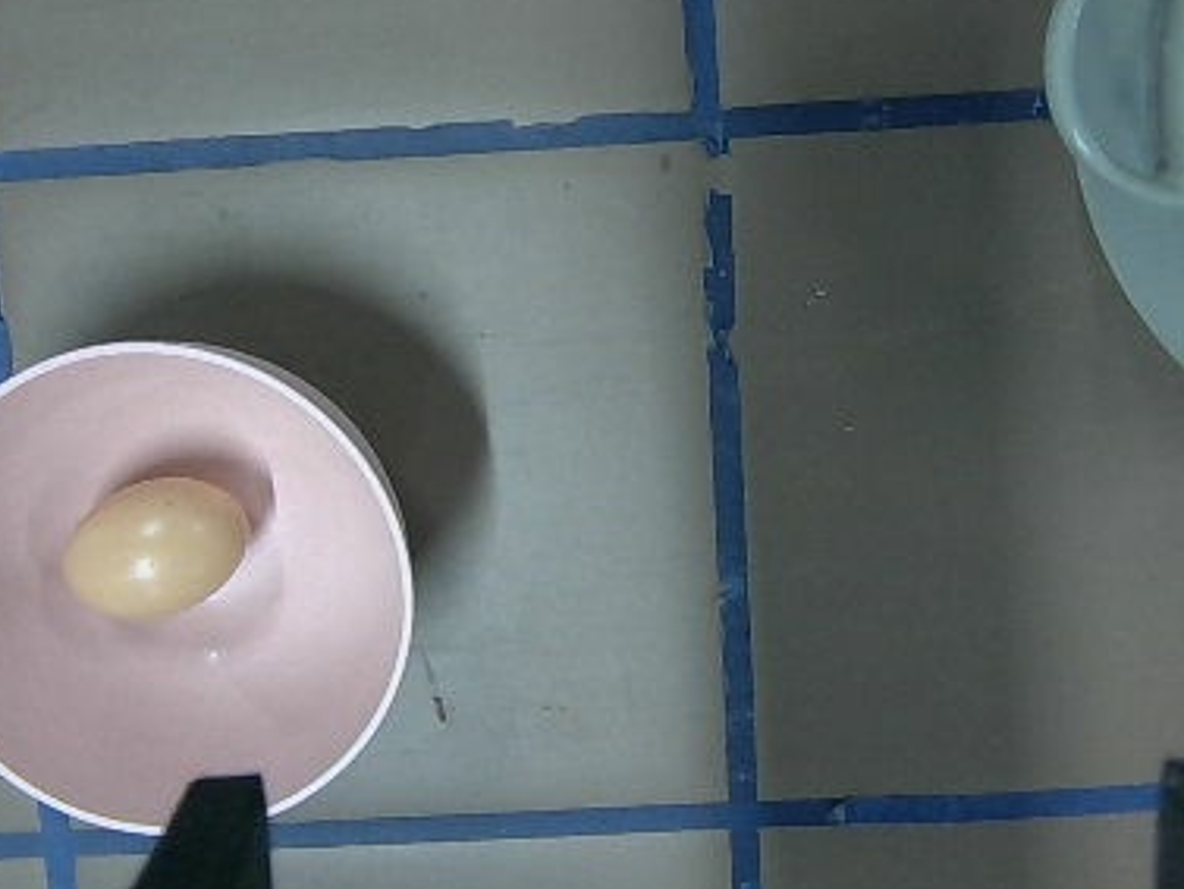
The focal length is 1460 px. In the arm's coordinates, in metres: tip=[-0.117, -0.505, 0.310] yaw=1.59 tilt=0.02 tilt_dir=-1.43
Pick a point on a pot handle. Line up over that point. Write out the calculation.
Pot handle: pixel (1107, 76)
Spot straight below the gripper: (653, 347)
Offset right in the image ≈ 0.116 m
Offset up in the image ≈ 0.083 m
Image right, in the arm's axes = (cos(yaw), sin(yaw)) = (cos(1.59), sin(1.59)) = (-0.019, 1.000)
Image up, in the arm's axes = (-sin(yaw), cos(yaw)) = (-1.000, -0.019)
Move = offset right × image right + offset up × image up = 0.116 × (-0.019, 1.000) + 0.083 × (-1.000, -0.019) = (-0.085, 0.114) m
Goal = tip + move = (-0.117, -0.505) + (-0.085, 0.114) = (-0.202, -0.391) m
Length of the move = √((-0.085)² + 0.114²) = 0.142 m
Lined up already (within 0.02 m)? 0.142 ≥ 0.02, so no
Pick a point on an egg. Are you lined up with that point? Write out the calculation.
Egg: pixel (158, 548)
Spot straight below the gripper: (653, 347)
Offset right in the image ≈ -0.154 m
Offset up in the image ≈ -0.054 m
Image right, in the arm's axes = (cos(yaw), sin(yaw)) = (cos(1.59), sin(1.59)) = (-0.019, 1.000)
Image up, in the arm's axes = (-sin(yaw), cos(yaw)) = (-1.000, -0.019)
Move = offset right × image right + offset up × image up = -0.154 × (-0.019, 1.000) + (-0.054) × (-1.000, -0.019) = (0.057, -0.153) m
Goal = tip + move = (-0.117, -0.505) + (0.057, -0.153) = (-0.060, -0.658) m
Length of the move = √(0.057² + (-0.153)²) = 0.163 m
Lined up (within 0.02 m)? 0.163 ≥ 0.02, so no
